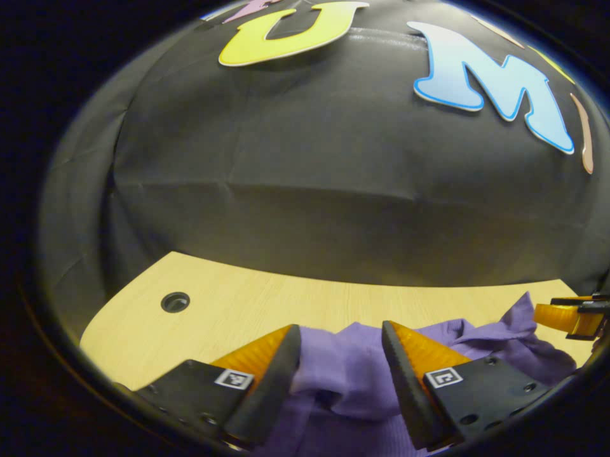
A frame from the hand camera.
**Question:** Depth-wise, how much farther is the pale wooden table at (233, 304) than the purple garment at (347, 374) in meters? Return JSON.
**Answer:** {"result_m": 0.124}

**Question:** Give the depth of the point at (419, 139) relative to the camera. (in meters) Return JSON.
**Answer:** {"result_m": 0.235}

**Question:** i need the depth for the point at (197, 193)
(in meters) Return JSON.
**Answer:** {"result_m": 0.368}

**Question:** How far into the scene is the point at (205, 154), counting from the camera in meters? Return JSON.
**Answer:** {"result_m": 0.337}

